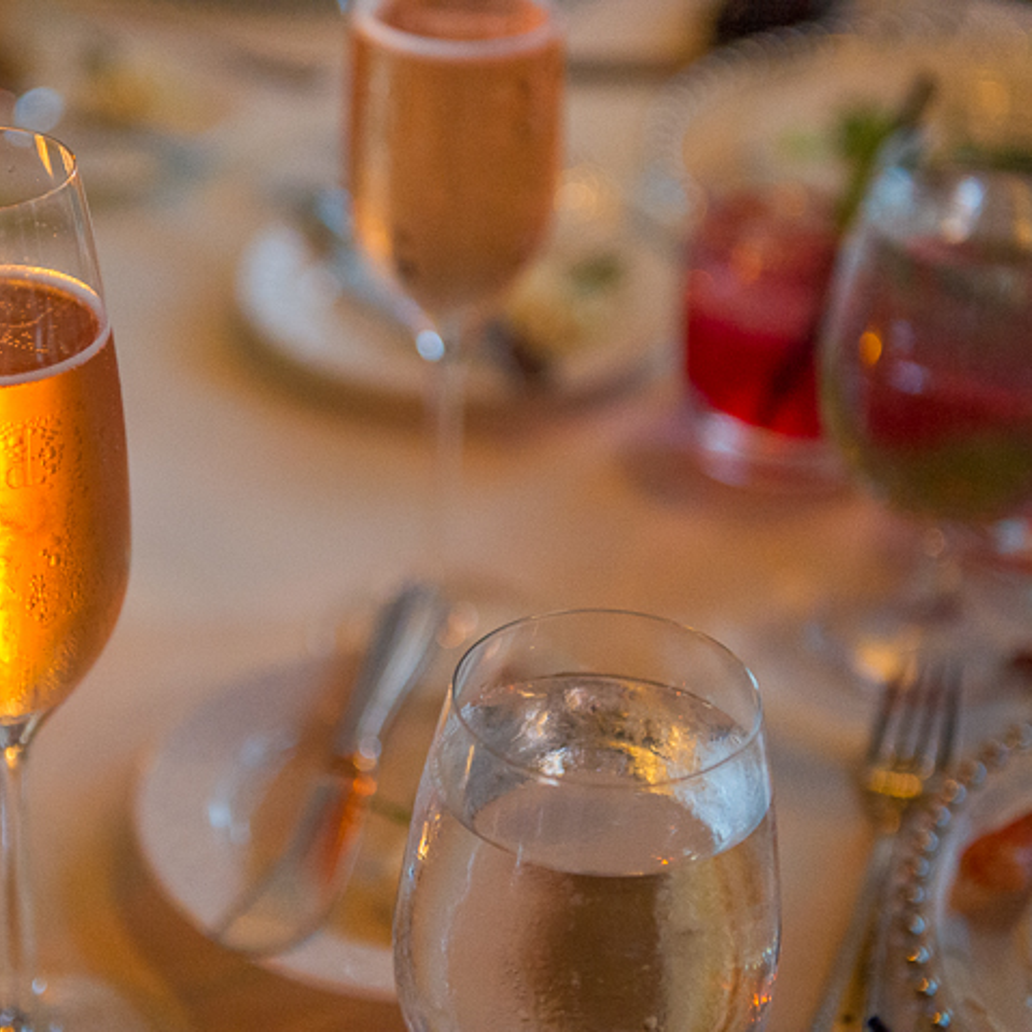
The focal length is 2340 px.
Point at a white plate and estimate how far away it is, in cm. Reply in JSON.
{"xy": [546, 304], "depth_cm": 88.5}
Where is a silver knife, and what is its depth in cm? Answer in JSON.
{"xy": [339, 789], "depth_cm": 67.6}
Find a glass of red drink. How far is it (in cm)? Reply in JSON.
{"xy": [759, 335], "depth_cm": 78.9}
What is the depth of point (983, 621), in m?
0.75
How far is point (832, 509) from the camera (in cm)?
80.7
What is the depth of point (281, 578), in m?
0.78
